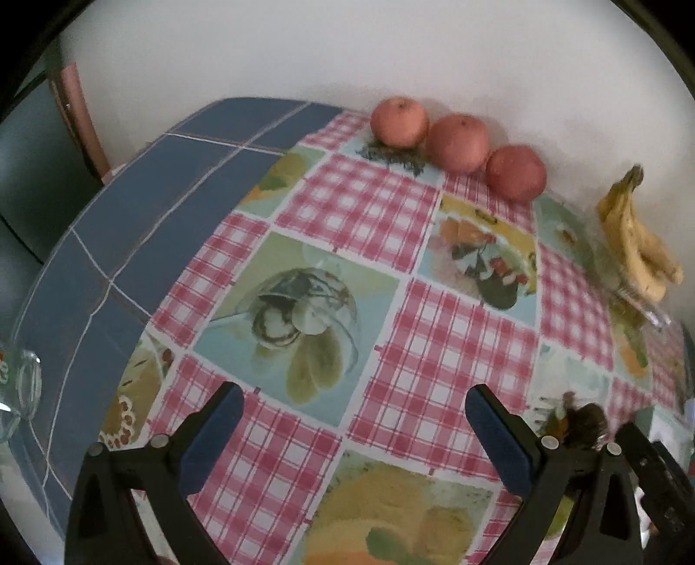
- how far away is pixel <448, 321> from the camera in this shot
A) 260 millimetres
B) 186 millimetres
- B
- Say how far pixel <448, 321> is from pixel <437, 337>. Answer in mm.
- 16 millimetres.
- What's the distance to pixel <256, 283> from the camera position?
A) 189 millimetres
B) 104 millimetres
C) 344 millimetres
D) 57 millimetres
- A
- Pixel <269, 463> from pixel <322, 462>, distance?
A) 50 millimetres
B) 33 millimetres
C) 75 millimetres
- B
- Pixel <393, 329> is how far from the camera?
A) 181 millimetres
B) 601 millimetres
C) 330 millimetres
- A
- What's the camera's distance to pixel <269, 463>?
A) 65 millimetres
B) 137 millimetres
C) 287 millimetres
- B
